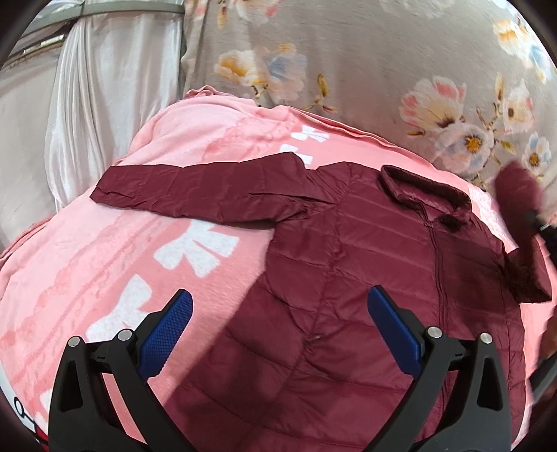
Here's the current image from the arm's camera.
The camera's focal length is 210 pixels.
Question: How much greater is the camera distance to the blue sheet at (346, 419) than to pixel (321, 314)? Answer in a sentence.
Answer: I don't see any blue sheet in this image.

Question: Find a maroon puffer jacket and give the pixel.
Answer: (348, 278)

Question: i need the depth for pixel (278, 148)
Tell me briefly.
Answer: 20.0 inches or so.

